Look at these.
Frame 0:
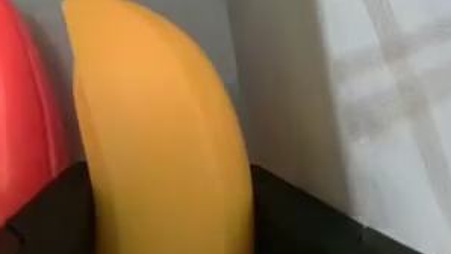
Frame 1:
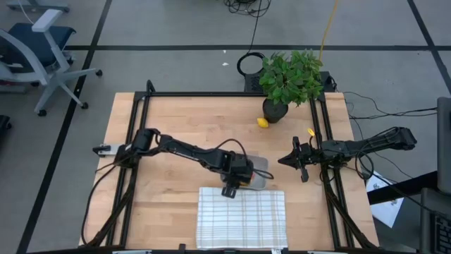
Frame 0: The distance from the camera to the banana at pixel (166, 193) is 8.3 cm.
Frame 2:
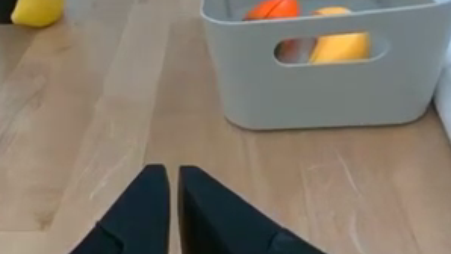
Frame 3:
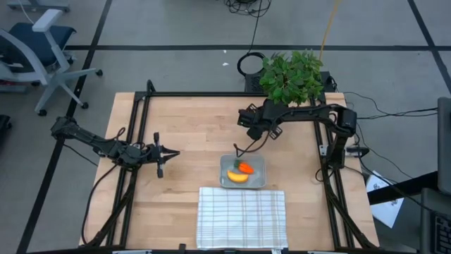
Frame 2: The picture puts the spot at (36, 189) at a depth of 29.8 cm.
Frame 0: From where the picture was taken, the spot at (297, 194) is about 9.3 cm away.
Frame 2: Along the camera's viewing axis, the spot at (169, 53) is 41.7 cm out.
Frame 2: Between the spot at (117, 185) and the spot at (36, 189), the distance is 5.3 cm.
